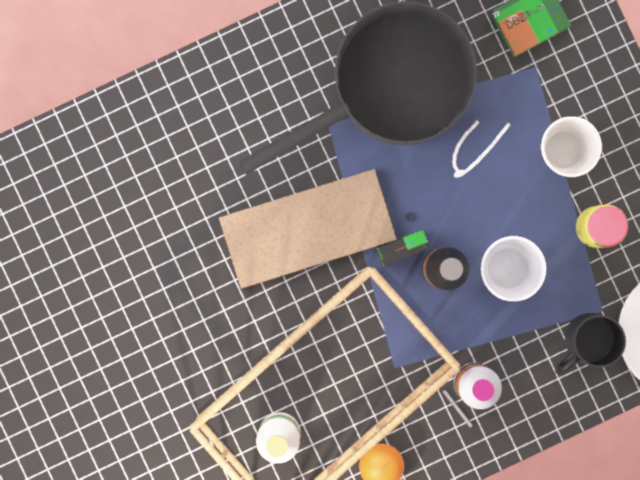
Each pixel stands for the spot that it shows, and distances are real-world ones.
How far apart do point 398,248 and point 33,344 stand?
0.552 metres

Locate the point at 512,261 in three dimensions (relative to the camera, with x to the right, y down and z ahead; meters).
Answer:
(0.279, 0.031, 3.222)

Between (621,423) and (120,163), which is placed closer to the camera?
(120,163)

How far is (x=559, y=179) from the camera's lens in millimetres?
3227

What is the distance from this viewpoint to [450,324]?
10.583 feet

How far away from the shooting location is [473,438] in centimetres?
322.5

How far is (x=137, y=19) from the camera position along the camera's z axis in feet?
12.864

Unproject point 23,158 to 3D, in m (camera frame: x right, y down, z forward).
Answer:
(-0.431, -0.118, 3.228)

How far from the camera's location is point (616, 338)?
3193 mm

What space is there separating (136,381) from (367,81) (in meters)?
0.550

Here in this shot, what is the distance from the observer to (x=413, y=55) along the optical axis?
126.94 inches

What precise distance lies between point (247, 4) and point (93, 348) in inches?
36.35

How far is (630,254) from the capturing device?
10.586ft

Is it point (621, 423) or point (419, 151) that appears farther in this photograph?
point (621, 423)

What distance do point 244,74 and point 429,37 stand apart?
274 mm

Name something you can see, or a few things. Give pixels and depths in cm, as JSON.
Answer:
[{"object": "pot", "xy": [393, 79], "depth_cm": 322.4}]

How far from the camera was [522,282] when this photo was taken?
3219 mm
